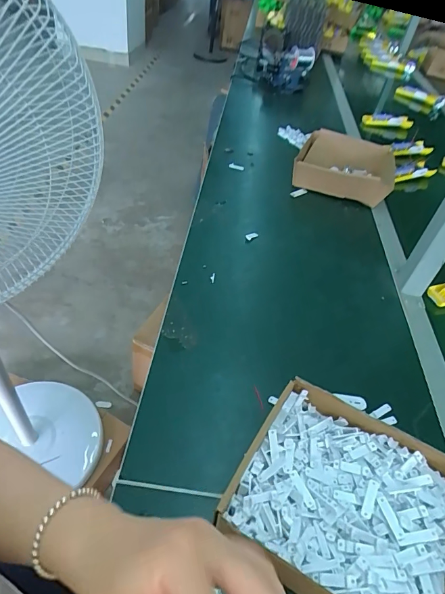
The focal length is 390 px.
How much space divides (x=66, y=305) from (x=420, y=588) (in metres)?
1.43

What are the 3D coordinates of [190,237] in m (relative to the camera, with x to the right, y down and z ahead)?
(-0.061, -0.113, 0.740)

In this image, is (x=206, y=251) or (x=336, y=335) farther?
(x=206, y=251)

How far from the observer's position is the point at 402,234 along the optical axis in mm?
1062

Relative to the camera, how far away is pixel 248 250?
73.1 cm

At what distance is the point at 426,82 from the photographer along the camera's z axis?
1824mm

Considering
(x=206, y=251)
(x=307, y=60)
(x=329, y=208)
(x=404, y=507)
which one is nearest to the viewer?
(x=404, y=507)

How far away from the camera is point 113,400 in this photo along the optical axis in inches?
49.39

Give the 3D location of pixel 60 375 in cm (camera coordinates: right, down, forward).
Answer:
(-53.5, 25.8, 128.1)

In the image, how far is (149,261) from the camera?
1770 millimetres

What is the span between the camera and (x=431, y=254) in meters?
0.63

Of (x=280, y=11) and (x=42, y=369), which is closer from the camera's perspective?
(x=42, y=369)

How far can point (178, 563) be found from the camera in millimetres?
212

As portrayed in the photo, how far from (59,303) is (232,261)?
1.03m

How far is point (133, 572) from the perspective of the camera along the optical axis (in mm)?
216

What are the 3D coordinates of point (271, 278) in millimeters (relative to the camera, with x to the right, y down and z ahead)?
(86, -33, 679)

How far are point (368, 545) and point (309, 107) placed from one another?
1.38 meters

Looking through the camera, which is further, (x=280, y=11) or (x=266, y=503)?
(x=280, y=11)

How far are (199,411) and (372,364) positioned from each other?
0.27 m

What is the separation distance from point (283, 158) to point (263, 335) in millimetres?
552

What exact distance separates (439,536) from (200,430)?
0.879ft

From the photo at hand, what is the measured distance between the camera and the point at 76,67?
35.8 centimetres

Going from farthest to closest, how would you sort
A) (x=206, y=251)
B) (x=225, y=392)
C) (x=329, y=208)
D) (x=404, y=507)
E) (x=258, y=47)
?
(x=258, y=47) → (x=329, y=208) → (x=206, y=251) → (x=225, y=392) → (x=404, y=507)
